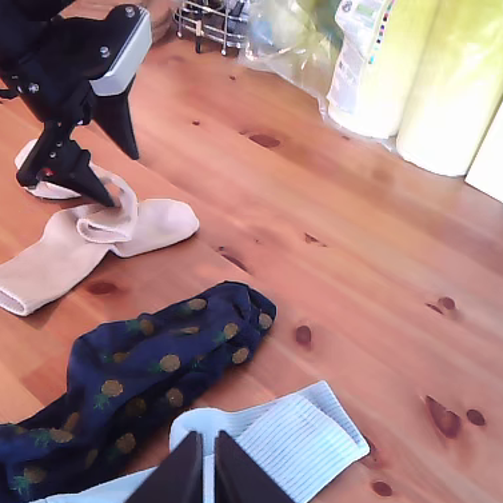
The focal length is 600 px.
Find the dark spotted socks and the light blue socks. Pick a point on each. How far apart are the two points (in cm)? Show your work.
Dark spotted socks: pixel (123, 386), depth ~ 42.6 cm
Light blue socks: pixel (278, 447), depth ~ 43.0 cm
Difference in the image plane ~ 11.8 cm
Depth difference = 43.0 - 42.6 = 0.4 cm
Distance = sqrt(difference in the image plane**2 + depth difference**2) = sqrt(11.8**2 + 0.4**2) = 11.8 cm
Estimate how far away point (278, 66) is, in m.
0.844
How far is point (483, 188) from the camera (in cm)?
69.7
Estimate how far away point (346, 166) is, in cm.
72.0
